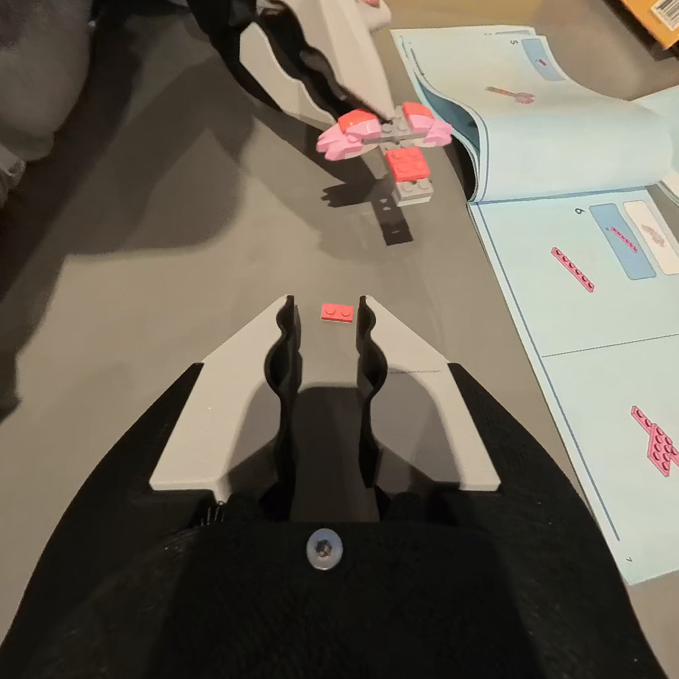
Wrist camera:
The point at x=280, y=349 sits 10 cm from the camera.
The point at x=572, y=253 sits 19 cm from the camera.
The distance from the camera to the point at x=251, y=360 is 10 cm.
